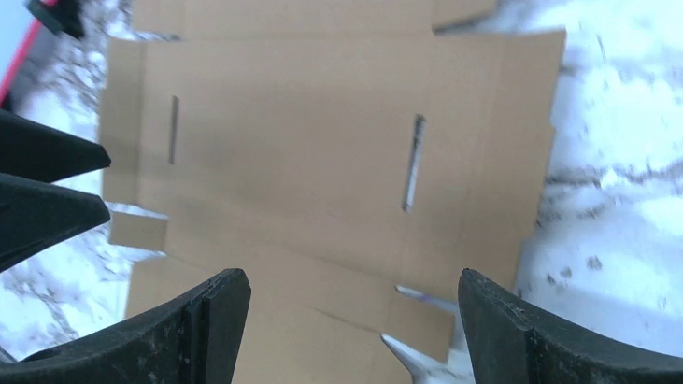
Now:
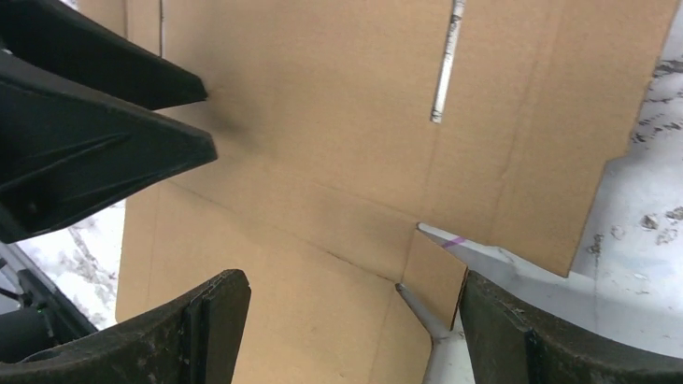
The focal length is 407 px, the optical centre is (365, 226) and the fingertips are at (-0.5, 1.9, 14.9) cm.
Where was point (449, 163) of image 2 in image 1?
[418, 240]
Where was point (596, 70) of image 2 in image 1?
[510, 181]
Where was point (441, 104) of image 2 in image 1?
[410, 199]
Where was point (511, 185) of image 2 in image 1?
[463, 255]
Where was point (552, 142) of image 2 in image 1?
[487, 226]
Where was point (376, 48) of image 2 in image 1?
[357, 158]
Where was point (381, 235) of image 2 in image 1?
[365, 296]
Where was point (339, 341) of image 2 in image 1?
out of view
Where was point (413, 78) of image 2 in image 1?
[388, 180]
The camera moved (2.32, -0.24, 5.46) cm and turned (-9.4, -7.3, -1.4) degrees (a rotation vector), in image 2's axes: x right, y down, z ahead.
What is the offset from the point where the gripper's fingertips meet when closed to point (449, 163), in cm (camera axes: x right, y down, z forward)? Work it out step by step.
Same point in image 1: (418, 240)
Lens distortion: small
With the camera's turn undone = (418, 240) rotated by (9.4, 7.3, 1.4) degrees = (473, 174)
Shift in x = 473 - 449 = 24 px
Pixels from centre = 473 - 365 = 108 px
Depth = (focal length · move right - pixels from centre · move ahead) / shift = (407 · 2.32 - 108 · 5.46) / 24 = (944.24 - 589.68) / 24 = 354.56 / 24 = 14.8 cm
Right of the camera = (x - centre x) · depth / focal length = (449 - 365) · 14.8 / 407 = 3.1 cm
Down from the camera = (y - centre y) · depth / focal length = (163 - 226) · 14.8 / 407 = -2.3 cm
Offset = (right, down, depth) - fingertips = (3.1, -2.3, 14.8) - (-0.5, 1.9, 14.9) = (3.6, -4.2, -0.1) cm
Would the fingertips close on that exact spot? no
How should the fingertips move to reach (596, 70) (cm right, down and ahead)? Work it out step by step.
Same point in image 1: (510, 181)
Lens distortion: small
With the camera's turn undone = (510, 181) rotated by (9.4, 7.3, 1.4) degrees = (580, 111)
Shift in y = 111 - 70 = 41 px
Pixels from centre = 111 - 226 = -115 px
Depth = (focal length · move down - pixels from centre · move ahead) / shift = (407 · (-0.24) - (-115) · 5.46) / 41 = (-97.68 - (-627.9)) / 41 = 530.22 / 41 = 12.9 cm
Right of the camera = (x - centre x) · depth / focal length = (596 - 365) · 12.9 / 407 = 7.3 cm
Down from the camera = (y - centre y) · depth / focal length = (70 - 226) · 12.9 / 407 = -4.9 cm
Offset = (right, down, depth) - fingertips = (7.3, -4.9, 12.9) - (-0.5, 1.9, 14.9) = (7.8, -6.8, -2.0) cm
Would the fingertips close on that exact spot? no
